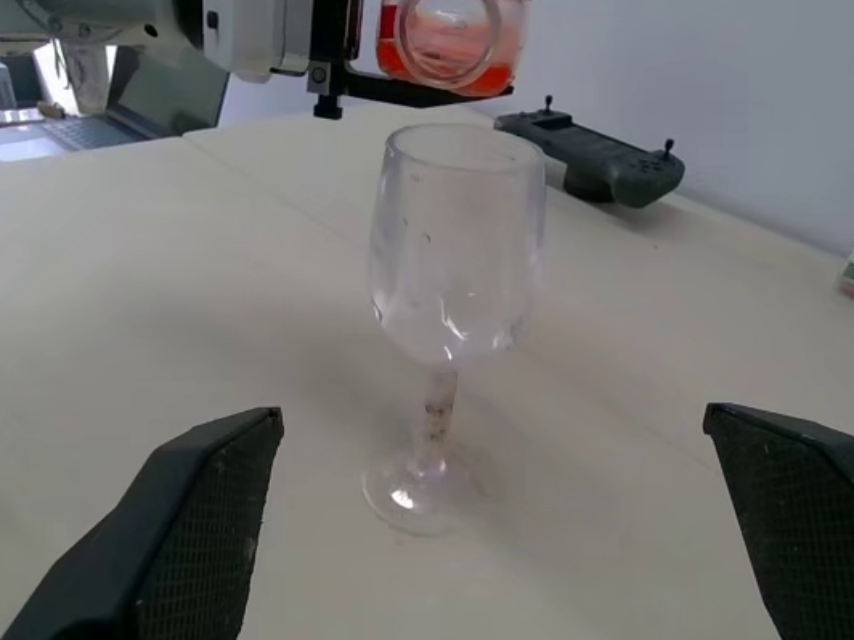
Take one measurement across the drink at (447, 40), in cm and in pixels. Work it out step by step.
True span ≈ 5.6 cm
Edge pixels: (376, 40), (522, 40)
Span in the image = 522 − 376 = 146 px
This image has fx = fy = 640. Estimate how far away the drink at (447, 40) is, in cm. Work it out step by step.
Depth = focal length × true span / span in the image = 640 × 5.6 / 146 = 24.5 cm
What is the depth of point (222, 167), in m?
0.642
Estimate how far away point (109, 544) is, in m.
0.063
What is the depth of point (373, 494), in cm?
31.5
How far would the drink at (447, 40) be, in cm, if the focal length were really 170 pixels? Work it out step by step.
Depth = focal length × true span / span in the image = 170 × 5.6 / 146 = 6.5 cm
